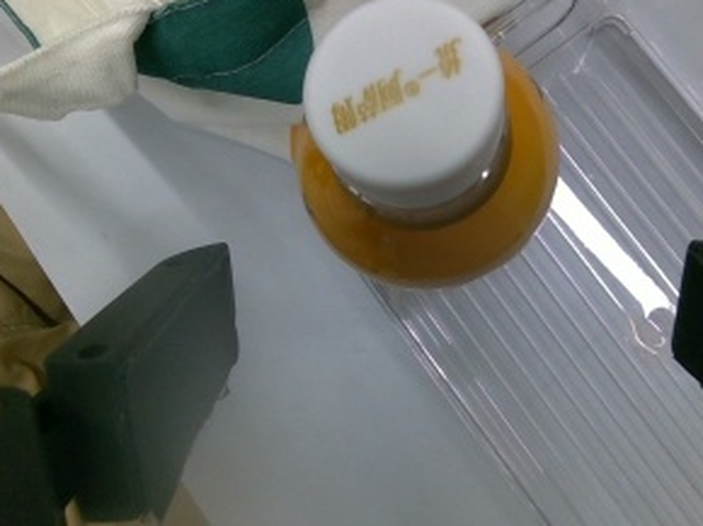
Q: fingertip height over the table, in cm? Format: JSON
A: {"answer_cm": 13.3}
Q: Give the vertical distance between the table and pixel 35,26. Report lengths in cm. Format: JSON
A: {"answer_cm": 8.4}
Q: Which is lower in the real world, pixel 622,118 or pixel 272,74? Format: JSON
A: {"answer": "pixel 622,118"}
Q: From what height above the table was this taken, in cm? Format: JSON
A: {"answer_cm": 24.6}
